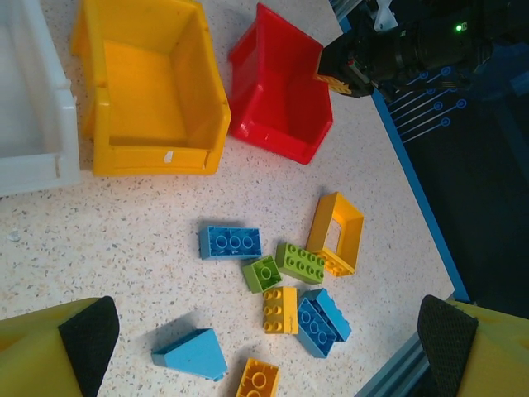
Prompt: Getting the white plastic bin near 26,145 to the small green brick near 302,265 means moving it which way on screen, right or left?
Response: Right.

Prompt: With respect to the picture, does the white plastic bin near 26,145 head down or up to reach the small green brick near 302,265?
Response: Down.

